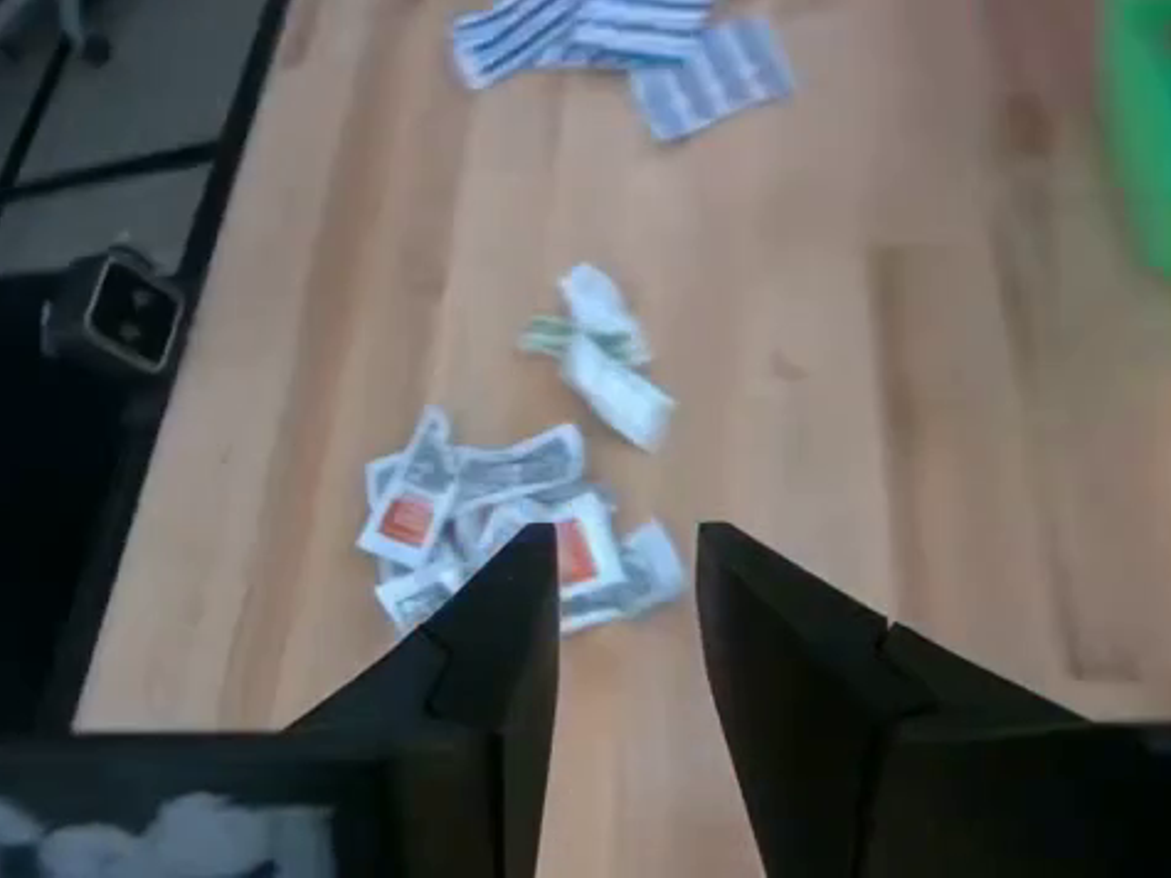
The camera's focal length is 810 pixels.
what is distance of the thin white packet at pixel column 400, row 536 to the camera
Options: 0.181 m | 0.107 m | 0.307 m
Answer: 0.307 m
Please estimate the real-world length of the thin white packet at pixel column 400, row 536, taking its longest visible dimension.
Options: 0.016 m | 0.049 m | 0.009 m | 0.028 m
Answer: 0.049 m
